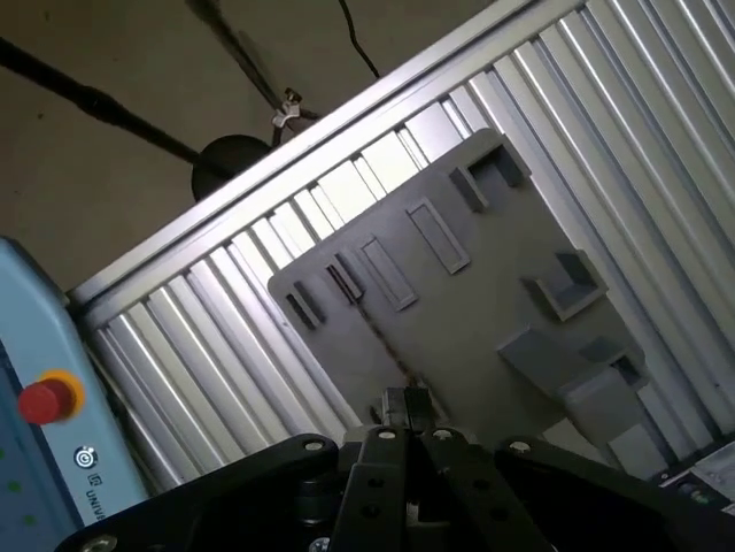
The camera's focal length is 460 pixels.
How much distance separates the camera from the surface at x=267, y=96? About 70.6 cm
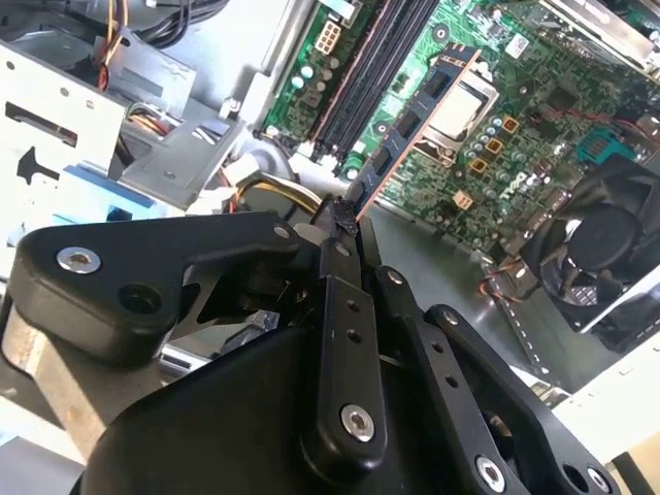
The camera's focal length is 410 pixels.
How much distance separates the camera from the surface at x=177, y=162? About 22.5 cm
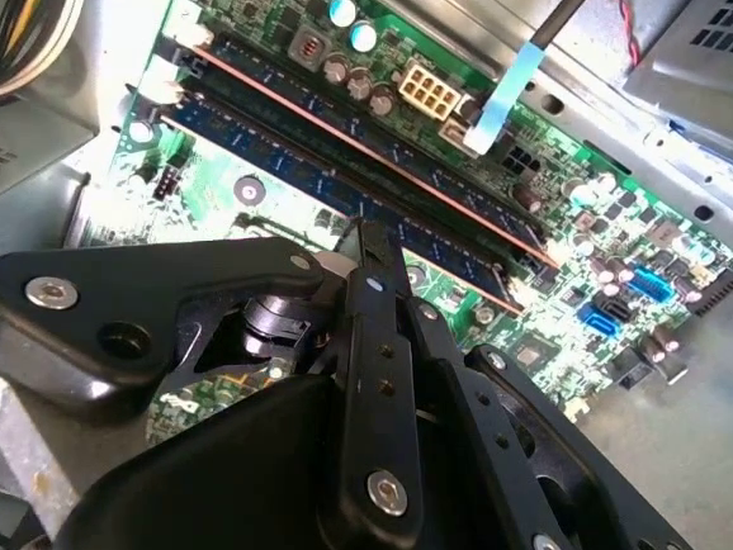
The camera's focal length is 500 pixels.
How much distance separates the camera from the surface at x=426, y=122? About 17.8 cm
